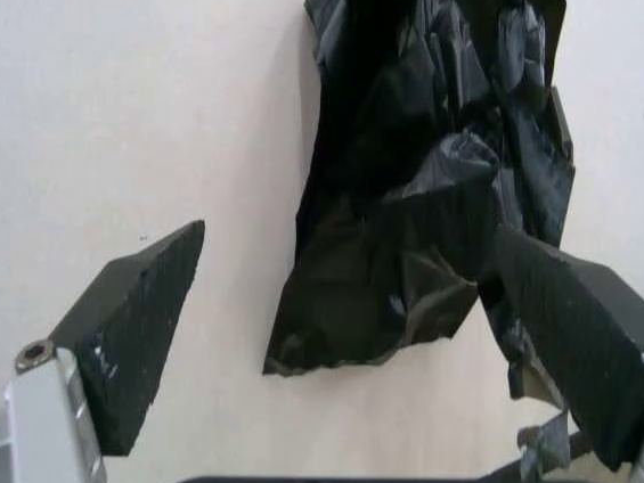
[request] How far away does the spot at pixel x=312, y=187 sit from the point where this was shot?
A. 388mm B. 191mm C. 94mm D. 786mm
[reply] A
[request] Depth comparison between the spot at pixel x=484, y=367 and the spot at pixel x=619, y=294: which is farther?
A. the spot at pixel x=619, y=294 B. the spot at pixel x=484, y=367
[reply] B
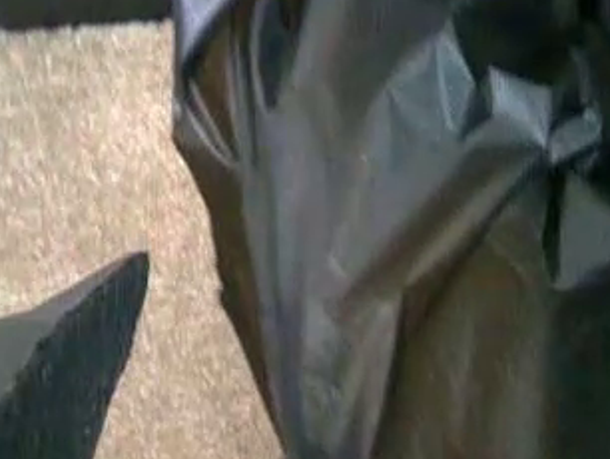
[request] How far away does the spot at pixel x=16, y=160 sit from the point where this was shot?
A. 267mm B. 727mm C. 162mm D. 441mm
[reply] D
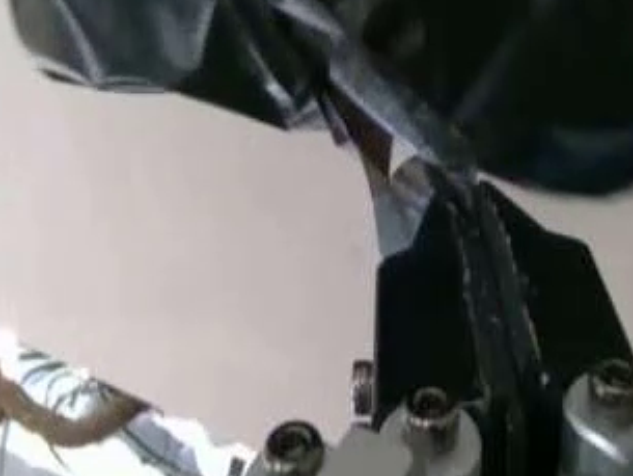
[request] How far away does the spot at pixel x=509, y=466 sit from the point where this was shot?
A. 322mm B. 142mm C. 214mm D. 94mm
[reply] D
